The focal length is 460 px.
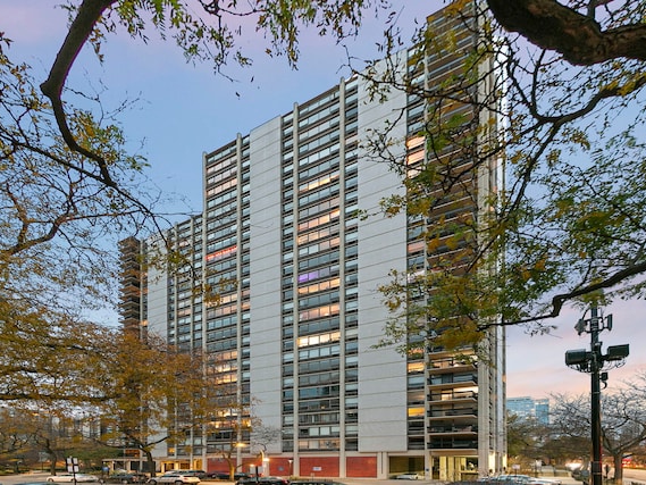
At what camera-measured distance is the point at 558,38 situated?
3.17 m

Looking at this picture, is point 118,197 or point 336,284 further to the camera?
point 336,284

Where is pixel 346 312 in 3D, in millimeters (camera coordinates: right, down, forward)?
(2918, 8674, 57119)

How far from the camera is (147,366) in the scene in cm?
1017

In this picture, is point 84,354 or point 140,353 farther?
point 140,353

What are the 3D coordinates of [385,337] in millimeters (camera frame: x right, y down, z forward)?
(7021, 10754, 52400)

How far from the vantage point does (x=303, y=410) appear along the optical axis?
58.2 m

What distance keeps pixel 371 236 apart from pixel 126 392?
48360 millimetres

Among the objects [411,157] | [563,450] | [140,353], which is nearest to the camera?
[140,353]

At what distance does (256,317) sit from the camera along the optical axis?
66793 mm

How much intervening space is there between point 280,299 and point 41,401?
56.5m

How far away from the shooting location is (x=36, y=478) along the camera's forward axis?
51.2m

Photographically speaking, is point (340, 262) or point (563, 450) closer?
point (563, 450)

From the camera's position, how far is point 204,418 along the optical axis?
28.8 meters

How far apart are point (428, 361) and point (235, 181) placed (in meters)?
44.0

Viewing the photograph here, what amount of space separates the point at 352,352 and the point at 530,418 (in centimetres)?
4224

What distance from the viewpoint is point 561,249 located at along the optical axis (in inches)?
277

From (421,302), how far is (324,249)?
17.3 meters

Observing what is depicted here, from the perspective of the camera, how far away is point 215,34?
5187mm

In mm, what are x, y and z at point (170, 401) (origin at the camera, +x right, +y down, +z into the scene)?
(-4735, 4943, 14243)

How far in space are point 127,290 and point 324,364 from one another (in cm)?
5182

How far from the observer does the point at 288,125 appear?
2768 inches

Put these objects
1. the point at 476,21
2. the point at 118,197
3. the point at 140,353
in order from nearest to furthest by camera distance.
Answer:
1. the point at 476,21
2. the point at 118,197
3. the point at 140,353
